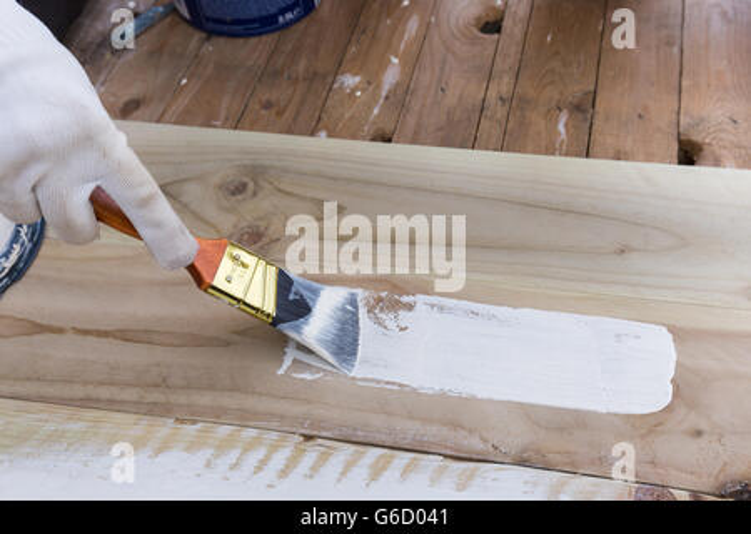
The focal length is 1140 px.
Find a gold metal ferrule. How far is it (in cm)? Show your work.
Pixel: (247, 282)
Endpoints: (224, 252), (274, 314)
Size in pixels = √((274 - 224)² + (314 - 252)²) = 80 px
Physical size ≈ 4.5 cm
Distance from the camera = focal length · physical size / size in pixels = 1140 · 4.5 / 80 = 64.1 cm
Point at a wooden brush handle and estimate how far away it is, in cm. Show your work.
Pixel: (127, 227)
Endpoints: (90, 201), (217, 267)
Size in pixels = √((217 - 90)² + (267 - 201)²) = 143 px
Physical size ≈ 7.9 cm
Distance from the camera = focal length · physical size / size in pixels = 1140 · 7.9 / 143 = 63.0 cm
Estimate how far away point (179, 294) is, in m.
0.698
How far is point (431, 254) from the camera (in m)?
0.704
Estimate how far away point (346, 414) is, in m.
0.644
